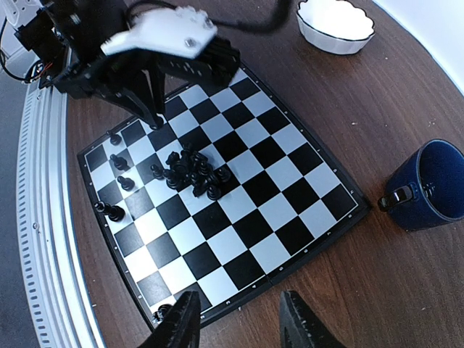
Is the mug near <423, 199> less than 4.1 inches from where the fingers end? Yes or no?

no

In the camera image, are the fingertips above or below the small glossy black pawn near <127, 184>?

below

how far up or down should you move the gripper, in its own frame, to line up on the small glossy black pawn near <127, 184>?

down: 1.5 inches

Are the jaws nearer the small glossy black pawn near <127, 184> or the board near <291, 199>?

the board

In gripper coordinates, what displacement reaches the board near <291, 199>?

right: 2.3 inches, down: 1.8 inches, forward: 6.5 inches

